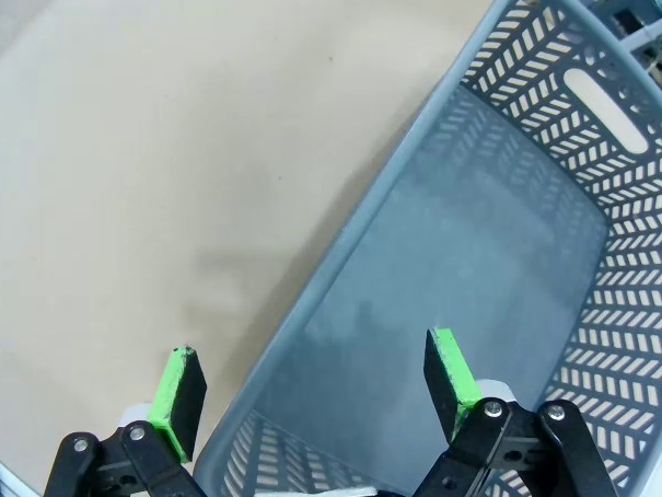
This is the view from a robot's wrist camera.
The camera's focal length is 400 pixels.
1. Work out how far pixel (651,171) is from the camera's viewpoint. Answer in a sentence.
The camera sees pixel (651,171) at a depth of 222 millimeters.
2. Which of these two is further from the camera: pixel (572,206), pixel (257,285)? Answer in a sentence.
Out of pixel (572,206) and pixel (257,285), the one further from the camera is pixel (572,206).
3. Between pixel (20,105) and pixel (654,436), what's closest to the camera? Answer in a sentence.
Looking at pixel (20,105) and pixel (654,436), what sits nearer the lens is pixel (654,436).
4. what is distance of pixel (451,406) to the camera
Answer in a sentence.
The camera sees pixel (451,406) at a depth of 107 millimeters.
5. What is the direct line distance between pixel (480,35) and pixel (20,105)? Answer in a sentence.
Measured point to point, pixel (480,35) and pixel (20,105) are 309 millimeters apart.
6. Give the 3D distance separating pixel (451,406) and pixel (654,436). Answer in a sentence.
As the crow flies, pixel (451,406) to pixel (654,436) is 169 millimeters.
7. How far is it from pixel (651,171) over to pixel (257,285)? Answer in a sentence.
The straight-line distance between pixel (651,171) and pixel (257,285) is 294 millimeters.
